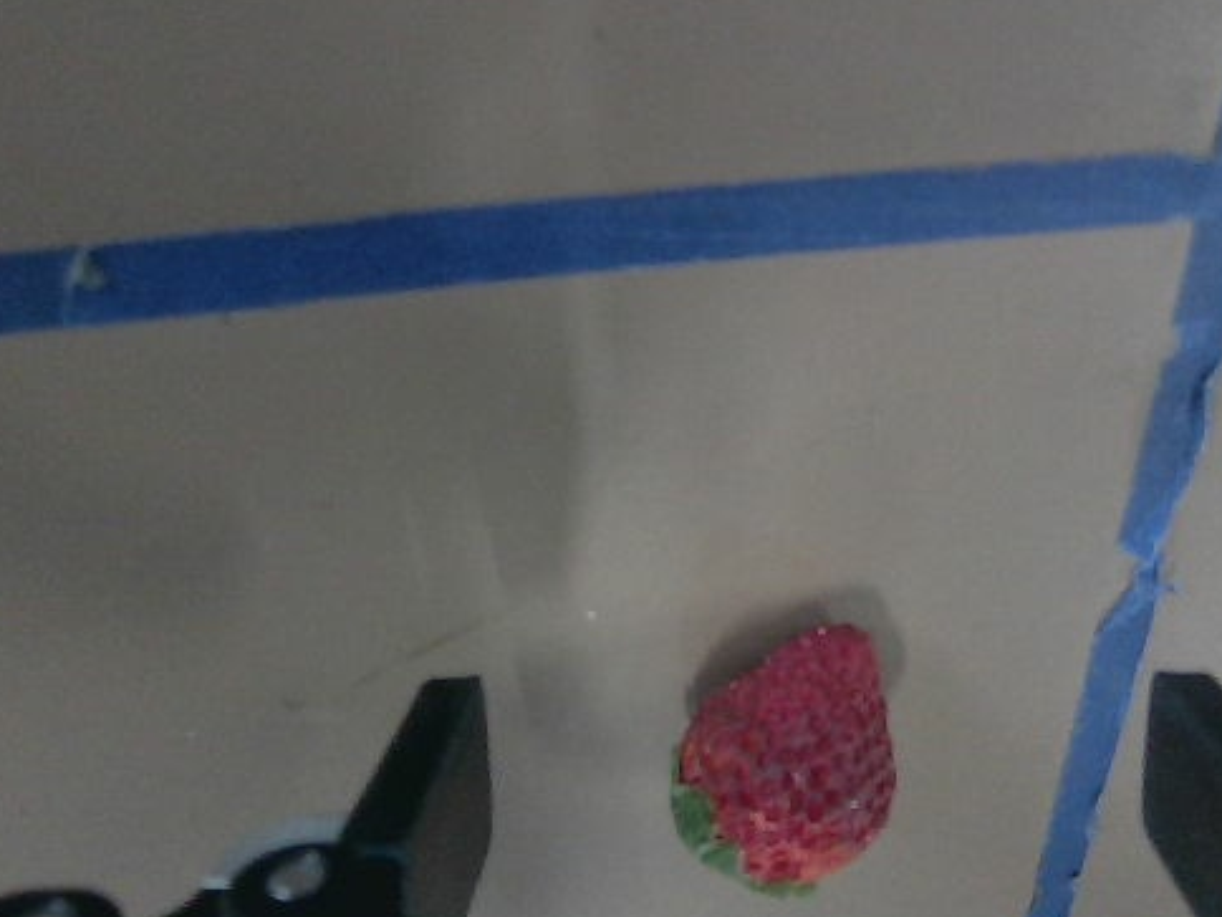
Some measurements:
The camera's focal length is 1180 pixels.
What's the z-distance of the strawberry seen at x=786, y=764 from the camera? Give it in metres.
From the viewpoint of this photo, the strawberry seen at x=786, y=764 is 0.163 m away.

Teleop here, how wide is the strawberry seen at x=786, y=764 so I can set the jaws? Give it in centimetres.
The width of the strawberry seen at x=786, y=764 is 3.5 cm.

